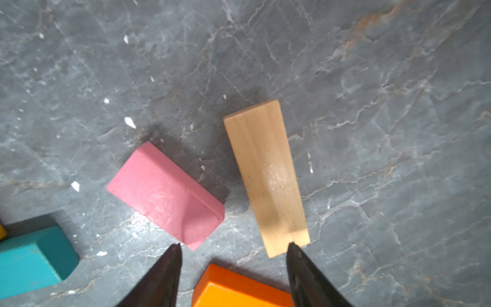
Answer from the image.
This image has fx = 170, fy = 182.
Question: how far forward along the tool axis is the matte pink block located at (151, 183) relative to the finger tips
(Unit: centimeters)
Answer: Roughly 1.3 cm.

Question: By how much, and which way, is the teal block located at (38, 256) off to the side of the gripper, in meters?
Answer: Left 0.114 m.

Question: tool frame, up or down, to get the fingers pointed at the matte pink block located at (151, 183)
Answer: Up.

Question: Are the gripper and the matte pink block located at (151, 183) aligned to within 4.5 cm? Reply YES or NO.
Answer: NO.

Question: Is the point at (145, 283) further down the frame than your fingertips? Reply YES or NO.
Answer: YES.

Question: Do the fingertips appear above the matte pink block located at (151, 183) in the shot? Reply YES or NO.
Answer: NO.

